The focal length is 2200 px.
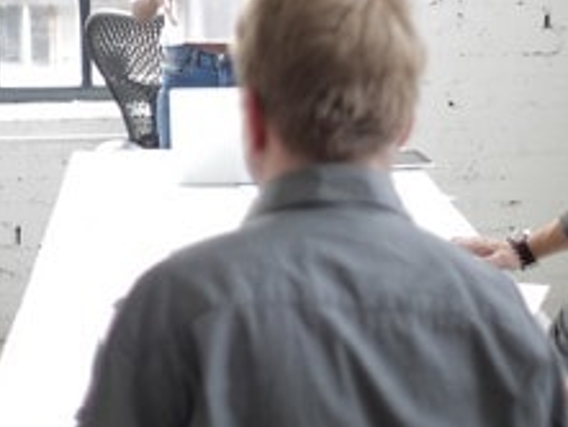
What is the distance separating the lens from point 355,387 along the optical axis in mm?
2016

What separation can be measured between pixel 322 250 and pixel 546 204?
183 inches

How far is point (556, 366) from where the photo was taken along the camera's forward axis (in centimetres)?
210

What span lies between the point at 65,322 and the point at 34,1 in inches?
151

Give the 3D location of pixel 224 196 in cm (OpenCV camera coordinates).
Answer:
(-12, -3, 428)

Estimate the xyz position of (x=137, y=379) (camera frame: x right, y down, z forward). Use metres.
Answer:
(-0.13, 0.15, 2.00)

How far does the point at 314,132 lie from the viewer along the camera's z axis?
2.07m

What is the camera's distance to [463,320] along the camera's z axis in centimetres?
204

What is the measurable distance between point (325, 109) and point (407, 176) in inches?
102

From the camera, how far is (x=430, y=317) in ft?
6.67

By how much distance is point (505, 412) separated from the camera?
2.07m

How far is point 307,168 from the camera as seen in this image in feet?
6.82

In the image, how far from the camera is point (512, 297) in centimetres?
210

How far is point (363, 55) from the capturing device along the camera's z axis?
2045mm

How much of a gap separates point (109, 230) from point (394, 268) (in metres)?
1.93

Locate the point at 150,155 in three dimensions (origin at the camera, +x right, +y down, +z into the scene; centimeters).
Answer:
(-30, -13, 489)

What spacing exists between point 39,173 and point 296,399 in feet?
15.6
